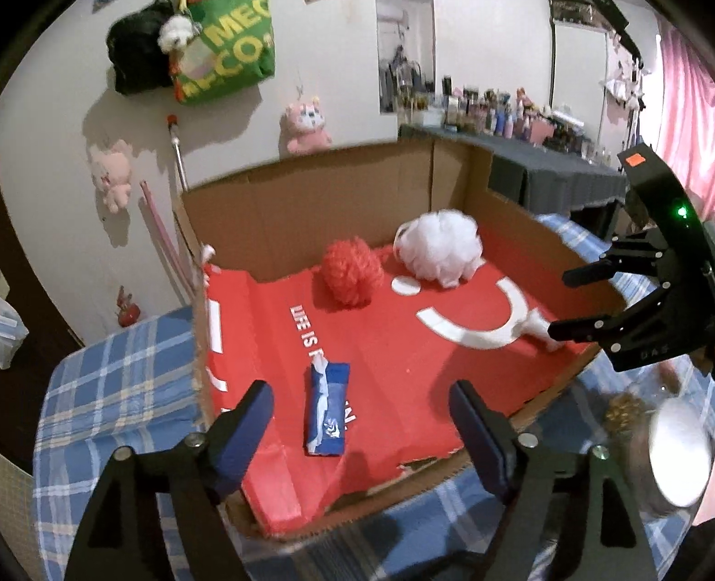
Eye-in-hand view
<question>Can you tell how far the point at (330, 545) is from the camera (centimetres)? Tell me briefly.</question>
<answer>Measured from the camera, the point at (330, 545) is 12.0 centimetres away.</answer>
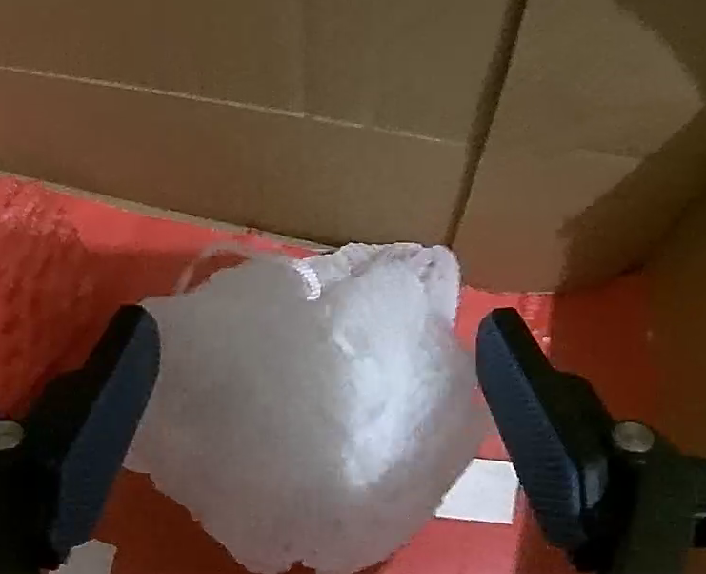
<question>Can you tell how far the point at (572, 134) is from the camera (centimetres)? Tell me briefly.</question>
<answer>Measured from the camera, the point at (572, 134) is 13.5 centimetres away.</answer>
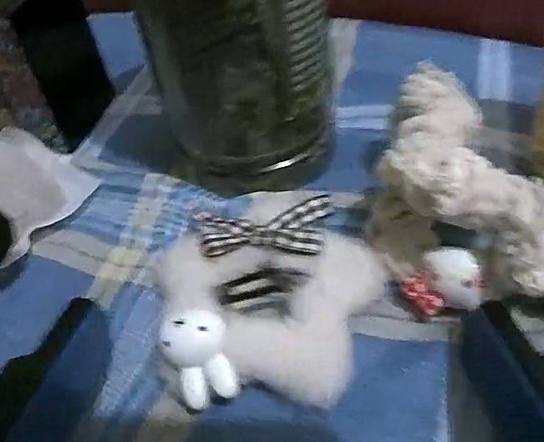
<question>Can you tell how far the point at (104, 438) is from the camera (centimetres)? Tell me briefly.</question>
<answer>Measured from the camera, the point at (104, 438) is 11.2 centimetres away.</answer>
